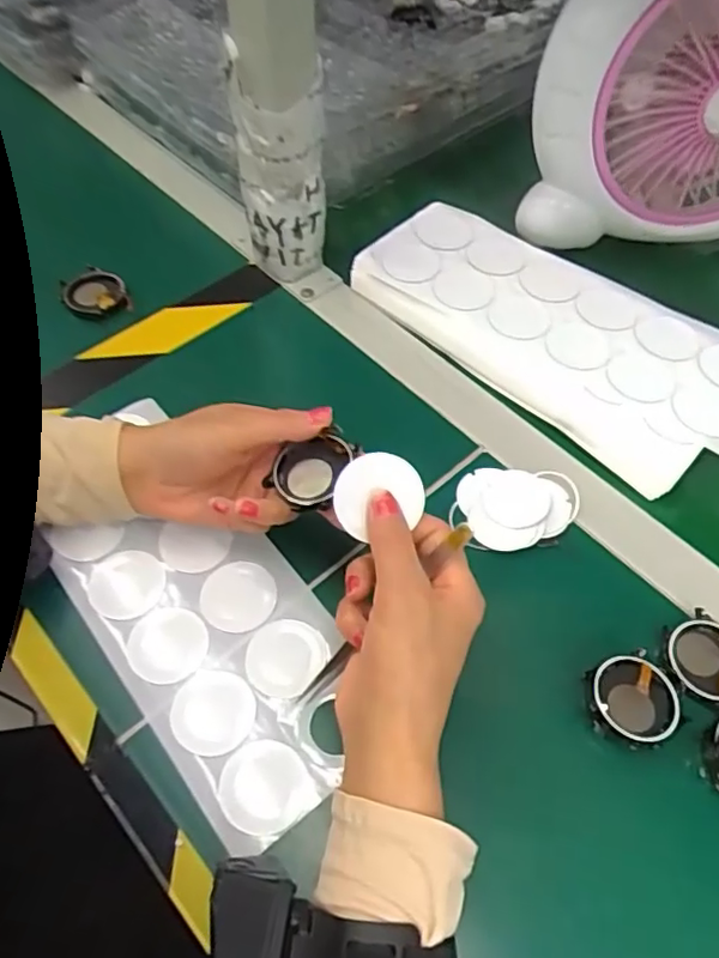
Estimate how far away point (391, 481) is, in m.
0.33
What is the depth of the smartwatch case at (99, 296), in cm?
51.2
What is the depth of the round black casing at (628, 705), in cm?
35.5
